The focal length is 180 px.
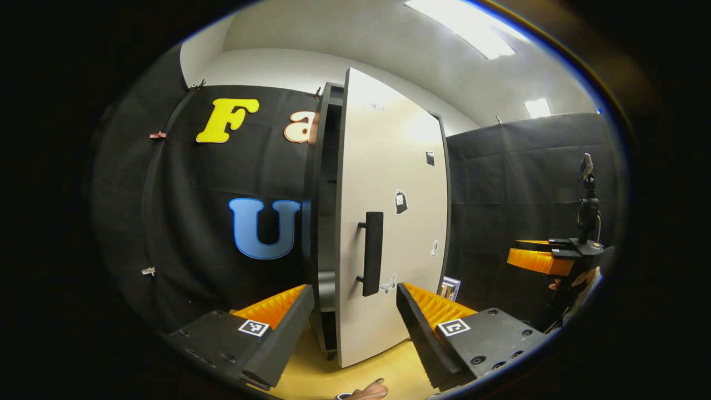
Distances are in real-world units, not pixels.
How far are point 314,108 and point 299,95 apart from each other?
0.439 ft

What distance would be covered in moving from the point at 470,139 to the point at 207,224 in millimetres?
1747

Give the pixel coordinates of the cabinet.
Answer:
(322,222)

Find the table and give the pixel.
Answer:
(389, 369)

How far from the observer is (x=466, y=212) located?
111.5 centimetres

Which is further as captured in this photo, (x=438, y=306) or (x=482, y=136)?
(x=482, y=136)

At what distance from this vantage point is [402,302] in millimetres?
123

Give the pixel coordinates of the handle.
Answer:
(372, 253)

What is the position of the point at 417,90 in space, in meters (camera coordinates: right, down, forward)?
(0.626, -1.243, 1.317)

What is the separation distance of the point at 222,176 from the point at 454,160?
153.0cm

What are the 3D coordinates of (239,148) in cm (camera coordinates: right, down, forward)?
(-51.2, -28.2, 65.0)

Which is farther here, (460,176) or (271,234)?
(460,176)

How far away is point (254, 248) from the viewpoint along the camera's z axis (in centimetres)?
65.4

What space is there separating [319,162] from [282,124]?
2.002ft

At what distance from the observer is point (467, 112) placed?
1.659m

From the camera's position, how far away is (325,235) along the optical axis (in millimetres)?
619

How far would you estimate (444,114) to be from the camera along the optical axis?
4.732 ft

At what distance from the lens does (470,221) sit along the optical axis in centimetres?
107.7

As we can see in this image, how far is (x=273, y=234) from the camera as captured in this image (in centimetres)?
70.0
